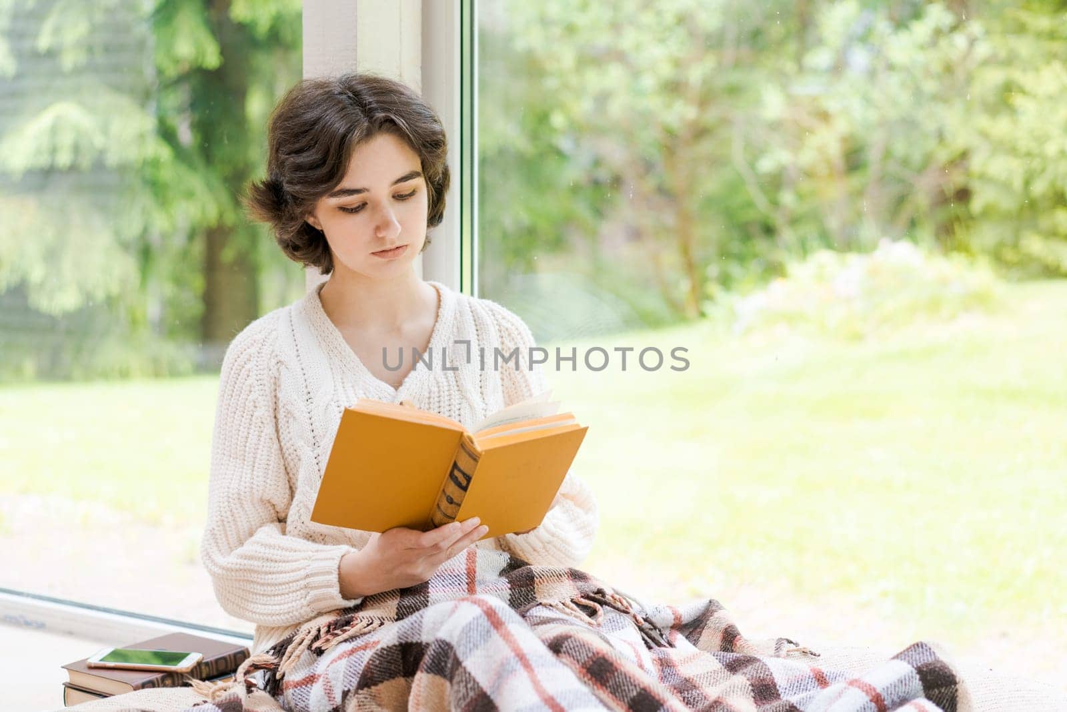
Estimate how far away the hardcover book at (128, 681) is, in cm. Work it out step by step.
Edge pixels: (69, 684), (243, 646)
Actual span across the view: about 30.7 cm
Apparent span = sqrt((243 - 69)^2 + (684 - 646)^2) = 178 px
Focal length: about 1000 px
Depth = focal length * actual span / apparent span = 1000 * 30.7 / 178 = 172.5 cm
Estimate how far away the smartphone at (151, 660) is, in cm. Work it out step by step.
Edge pixels: (91, 657), (198, 663)
Actual span across the view: about 18.3 cm
Apparent span = sqrt((198 - 91)^2 + (663 - 657)^2) = 107 px
Depth = focal length * actual span / apparent span = 1000 * 18.3 / 107 = 171.0 cm
